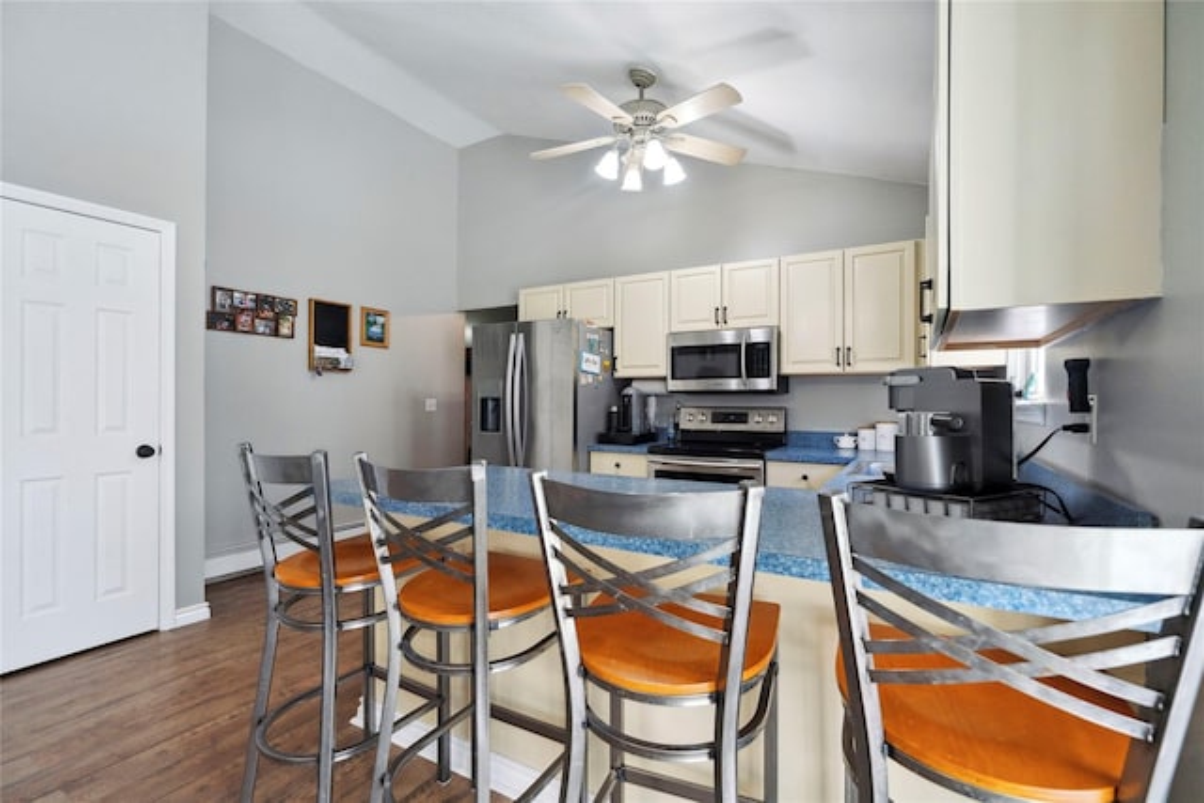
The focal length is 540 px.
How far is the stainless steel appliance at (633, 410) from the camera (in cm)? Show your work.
Edge pixels: (632, 385), (635, 436)
Actual size ≈ 40.5 cm
Size in pixels = √((635 - 632)² + (436 - 385)²) = 51 px
Depth = focal length × actual size / size in pixels = 540 × 40.5 / 51 = 428.8 cm
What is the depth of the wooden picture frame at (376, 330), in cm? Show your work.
Edge pixels: (374, 308), (374, 348)
Actual size ≈ 34.3 cm
Size in pixels = 348 - 308 = 40 px
Depth = focal length × actual size / size in pixels = 540 × 34.3 / 40 = 463.1 cm
